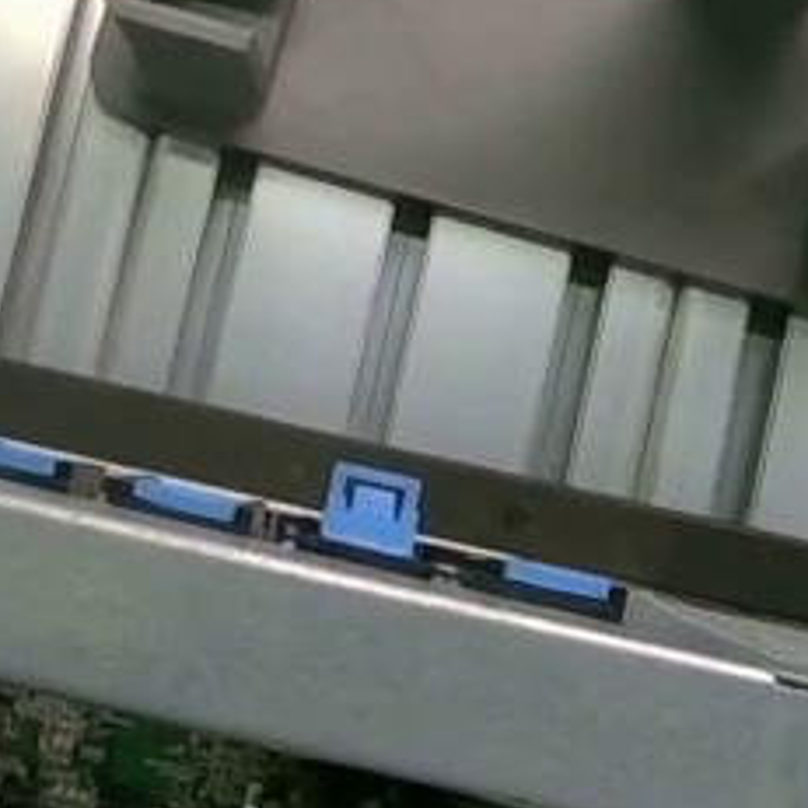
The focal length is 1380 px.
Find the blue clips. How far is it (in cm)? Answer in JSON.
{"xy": [372, 508], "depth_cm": 16.0}
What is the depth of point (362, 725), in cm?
12.4
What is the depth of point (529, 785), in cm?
12.3
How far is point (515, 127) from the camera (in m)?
0.295
